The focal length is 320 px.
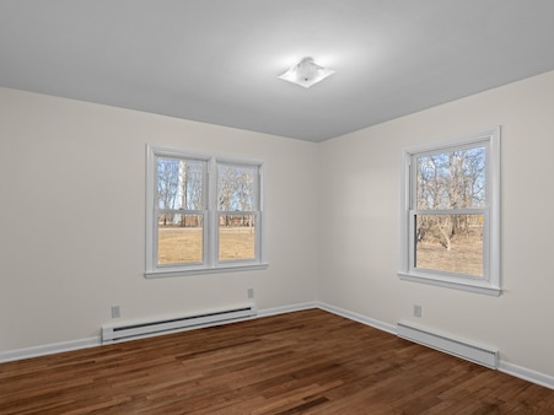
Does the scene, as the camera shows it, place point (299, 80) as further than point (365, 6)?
Yes

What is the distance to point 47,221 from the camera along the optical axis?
3005mm

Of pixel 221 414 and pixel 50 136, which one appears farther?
pixel 50 136

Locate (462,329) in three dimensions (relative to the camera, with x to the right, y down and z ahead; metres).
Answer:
(1.82, 1.23, 3.42)

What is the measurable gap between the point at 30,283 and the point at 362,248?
3867 millimetres

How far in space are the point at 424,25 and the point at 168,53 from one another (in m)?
1.77

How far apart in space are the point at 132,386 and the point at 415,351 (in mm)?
2763

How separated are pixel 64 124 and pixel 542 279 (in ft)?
15.2

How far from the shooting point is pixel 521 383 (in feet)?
9.44

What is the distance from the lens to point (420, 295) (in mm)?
3799

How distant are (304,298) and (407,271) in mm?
1617

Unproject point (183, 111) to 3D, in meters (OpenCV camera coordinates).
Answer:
(-1.08, -1.09, 3.63)

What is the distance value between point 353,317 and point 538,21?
354 cm

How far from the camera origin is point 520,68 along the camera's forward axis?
9.50 ft

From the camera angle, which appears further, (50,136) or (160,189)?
(160,189)

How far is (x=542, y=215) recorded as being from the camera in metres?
2.97

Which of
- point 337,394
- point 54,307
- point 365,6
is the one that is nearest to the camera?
point 365,6

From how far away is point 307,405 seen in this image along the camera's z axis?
2347mm

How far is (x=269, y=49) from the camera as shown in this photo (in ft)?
8.02

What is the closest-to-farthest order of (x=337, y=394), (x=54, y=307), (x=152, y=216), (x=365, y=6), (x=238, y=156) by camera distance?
(x=365, y=6) → (x=337, y=394) → (x=54, y=307) → (x=152, y=216) → (x=238, y=156)

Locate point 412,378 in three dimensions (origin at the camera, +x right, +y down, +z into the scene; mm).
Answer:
(1133, 1472, 2866)

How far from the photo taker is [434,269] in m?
3.83

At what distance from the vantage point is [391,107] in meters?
3.76
